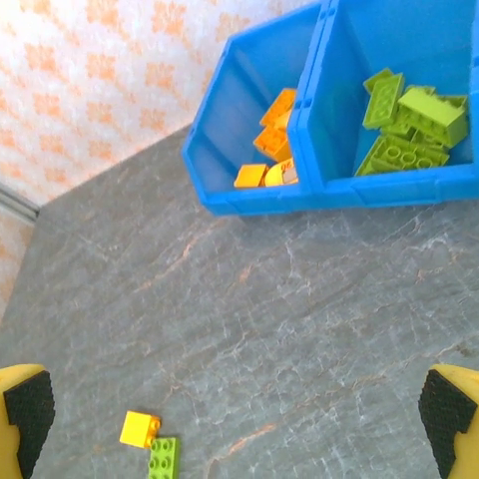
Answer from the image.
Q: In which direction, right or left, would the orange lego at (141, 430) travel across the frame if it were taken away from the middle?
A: Left
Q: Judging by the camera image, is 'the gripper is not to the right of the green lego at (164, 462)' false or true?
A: False
